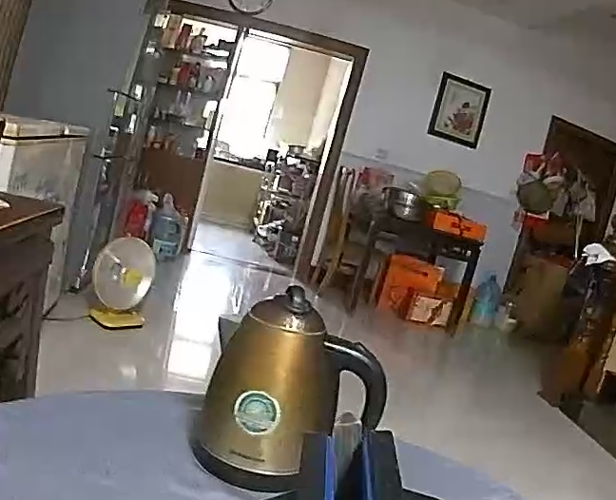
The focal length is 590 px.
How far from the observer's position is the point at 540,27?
4736mm

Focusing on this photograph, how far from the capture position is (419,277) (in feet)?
14.618

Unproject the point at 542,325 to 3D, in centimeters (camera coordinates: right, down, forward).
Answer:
(201.3, 63.1, 470.9)

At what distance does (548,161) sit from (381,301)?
2106 mm

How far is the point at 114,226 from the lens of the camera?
3756 mm

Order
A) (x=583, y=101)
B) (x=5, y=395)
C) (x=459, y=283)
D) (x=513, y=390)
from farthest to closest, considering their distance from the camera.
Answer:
(x=583, y=101) > (x=459, y=283) > (x=513, y=390) > (x=5, y=395)

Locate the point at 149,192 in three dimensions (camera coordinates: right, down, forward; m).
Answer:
(-1.212, -0.450, 4.355)

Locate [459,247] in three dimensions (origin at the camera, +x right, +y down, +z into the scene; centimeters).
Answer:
(116.3, -2.6, 438.9)

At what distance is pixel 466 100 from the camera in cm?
487.3

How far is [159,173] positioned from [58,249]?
2.252 m

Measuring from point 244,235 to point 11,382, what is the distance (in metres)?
4.278

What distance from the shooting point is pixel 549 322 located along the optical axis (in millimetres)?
4651

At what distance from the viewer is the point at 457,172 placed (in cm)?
497.4

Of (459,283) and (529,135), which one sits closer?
(459,283)

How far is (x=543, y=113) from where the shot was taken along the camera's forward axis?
494.8 cm

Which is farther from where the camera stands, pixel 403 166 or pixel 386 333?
pixel 403 166

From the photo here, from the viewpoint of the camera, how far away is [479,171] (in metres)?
4.995

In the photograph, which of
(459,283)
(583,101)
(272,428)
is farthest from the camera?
(583,101)

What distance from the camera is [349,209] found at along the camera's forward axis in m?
4.751

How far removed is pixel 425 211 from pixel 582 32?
2499mm

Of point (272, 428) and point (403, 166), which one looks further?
point (403, 166)

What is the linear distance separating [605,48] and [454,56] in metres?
1.595

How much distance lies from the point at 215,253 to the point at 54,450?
4308 mm
